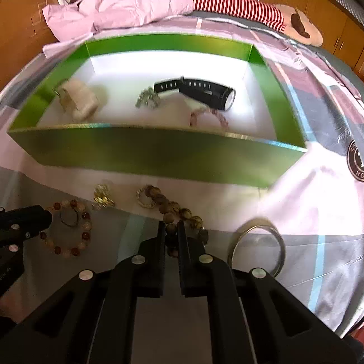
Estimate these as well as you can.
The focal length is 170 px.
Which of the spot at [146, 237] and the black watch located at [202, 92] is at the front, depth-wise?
The spot at [146, 237]
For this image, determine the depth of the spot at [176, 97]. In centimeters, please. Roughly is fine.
About 22 centimeters
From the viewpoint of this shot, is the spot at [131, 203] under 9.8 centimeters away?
Nope
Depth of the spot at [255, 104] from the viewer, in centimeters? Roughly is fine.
About 20 centimeters
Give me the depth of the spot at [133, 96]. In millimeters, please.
About 216 millimeters
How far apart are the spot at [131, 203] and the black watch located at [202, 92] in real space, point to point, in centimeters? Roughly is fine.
About 15 centimeters
